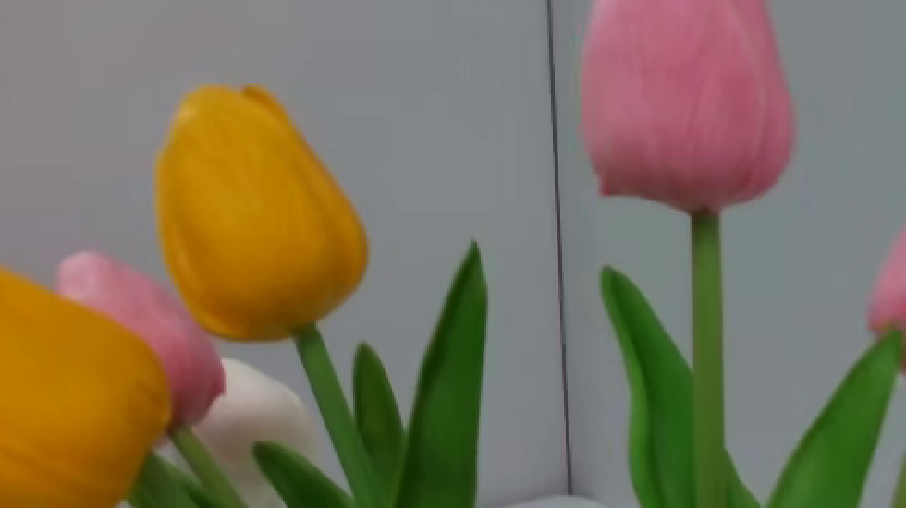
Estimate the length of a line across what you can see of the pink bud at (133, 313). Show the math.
Physical span ≈ 4.2 cm
Edges: (80, 253), (211, 401)
Span in the image = √((211 - 80)² + (401 - 253)²) = 198 px
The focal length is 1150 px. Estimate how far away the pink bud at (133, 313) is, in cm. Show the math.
Depth = focal length · physical span / span in the image = 1150 · 4.2 / 198 = 24.4 cm
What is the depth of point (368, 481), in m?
0.204
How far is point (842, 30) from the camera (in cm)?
58.6
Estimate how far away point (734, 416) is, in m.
0.696
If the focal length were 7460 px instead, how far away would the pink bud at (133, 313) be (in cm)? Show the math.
Depth = focal length · physical span / span in the image = 7460 · 4.2 / 198 = 158.2 cm
